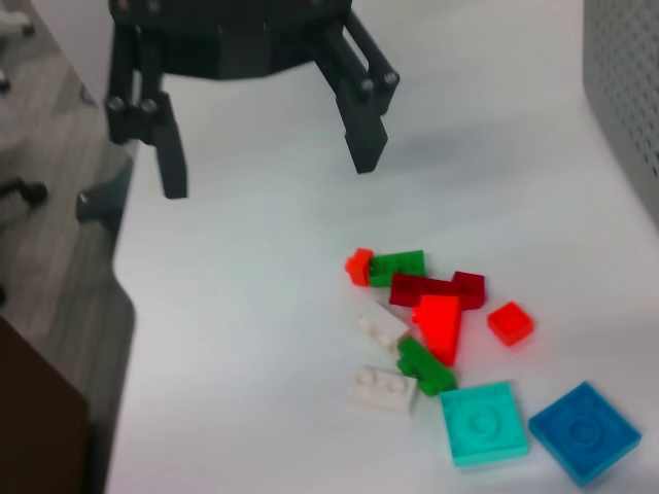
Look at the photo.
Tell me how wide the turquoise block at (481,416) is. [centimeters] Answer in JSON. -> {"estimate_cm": 3.1}
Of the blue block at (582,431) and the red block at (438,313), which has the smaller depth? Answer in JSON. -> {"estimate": "blue block"}
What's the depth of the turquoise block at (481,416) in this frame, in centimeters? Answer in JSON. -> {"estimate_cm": 27.6}
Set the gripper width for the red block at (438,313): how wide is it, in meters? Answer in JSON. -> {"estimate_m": 0.019}
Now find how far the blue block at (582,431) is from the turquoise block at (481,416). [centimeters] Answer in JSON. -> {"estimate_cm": 4.1}
